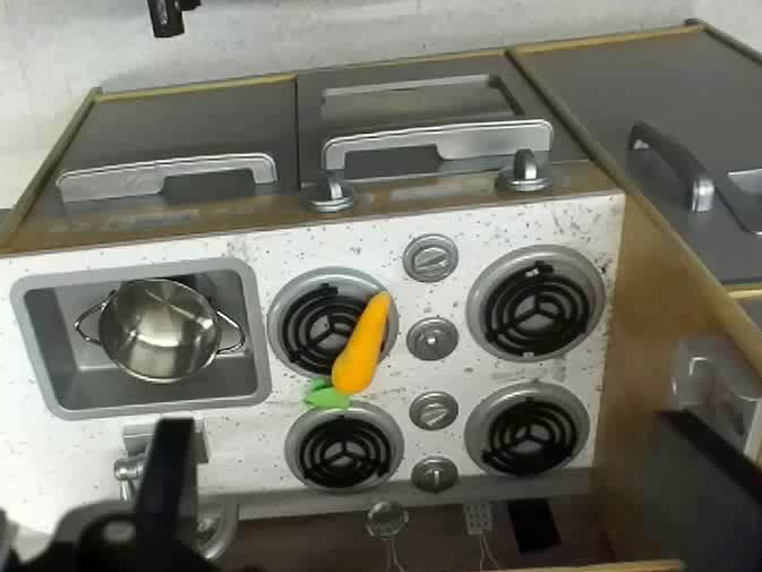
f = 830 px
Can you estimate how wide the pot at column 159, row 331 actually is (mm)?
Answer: ~129mm.
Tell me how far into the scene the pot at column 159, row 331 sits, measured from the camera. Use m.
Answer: ~0.893m.
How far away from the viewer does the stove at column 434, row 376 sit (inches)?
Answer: ~35.1in.
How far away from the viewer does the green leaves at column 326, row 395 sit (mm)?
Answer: ~904mm.
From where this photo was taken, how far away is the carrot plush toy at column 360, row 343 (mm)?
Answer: ~851mm.
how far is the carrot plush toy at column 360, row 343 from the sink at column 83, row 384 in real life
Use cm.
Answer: ~32.3cm.
